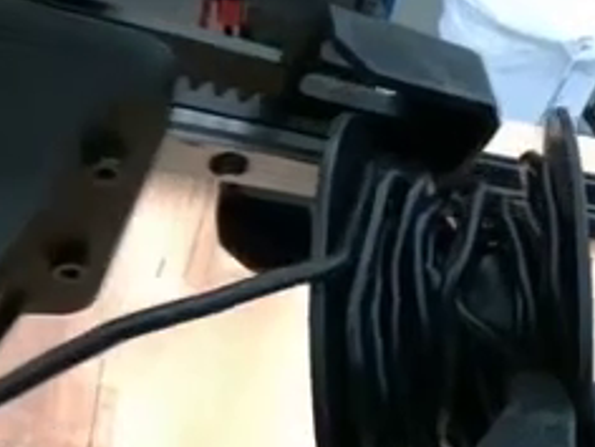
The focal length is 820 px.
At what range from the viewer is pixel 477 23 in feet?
5.382

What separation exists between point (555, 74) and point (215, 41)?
5.369ft

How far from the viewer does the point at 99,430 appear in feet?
1.289

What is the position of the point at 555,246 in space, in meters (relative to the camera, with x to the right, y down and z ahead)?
(0.035, 0.003, 0.108)

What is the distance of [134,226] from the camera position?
0.518m

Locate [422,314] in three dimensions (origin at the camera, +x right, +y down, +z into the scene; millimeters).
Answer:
(18, 13, 117)

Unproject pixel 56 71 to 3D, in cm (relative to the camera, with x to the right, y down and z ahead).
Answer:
(-2.8, -1.8, 10.9)

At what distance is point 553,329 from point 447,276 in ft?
0.060

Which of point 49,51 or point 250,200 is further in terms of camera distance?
point 250,200

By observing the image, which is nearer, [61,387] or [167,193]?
[61,387]

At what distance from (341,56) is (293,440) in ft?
0.982

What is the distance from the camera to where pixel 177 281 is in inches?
19.13

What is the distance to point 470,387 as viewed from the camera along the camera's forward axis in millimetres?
113

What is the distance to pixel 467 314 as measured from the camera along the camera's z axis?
0.113 metres

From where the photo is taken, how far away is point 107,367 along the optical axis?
1.393 ft

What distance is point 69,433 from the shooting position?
38.9 centimetres

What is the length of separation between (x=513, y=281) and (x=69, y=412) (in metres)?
0.324

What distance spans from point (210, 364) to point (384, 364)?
0.328 m

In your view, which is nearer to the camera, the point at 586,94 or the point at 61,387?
the point at 61,387

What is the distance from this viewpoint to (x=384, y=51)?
133mm

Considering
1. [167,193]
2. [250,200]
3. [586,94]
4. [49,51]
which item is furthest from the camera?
[586,94]

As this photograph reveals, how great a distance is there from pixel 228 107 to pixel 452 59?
0.038 meters

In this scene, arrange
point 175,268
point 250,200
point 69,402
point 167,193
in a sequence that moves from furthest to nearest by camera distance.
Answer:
1. point 167,193
2. point 175,268
3. point 69,402
4. point 250,200
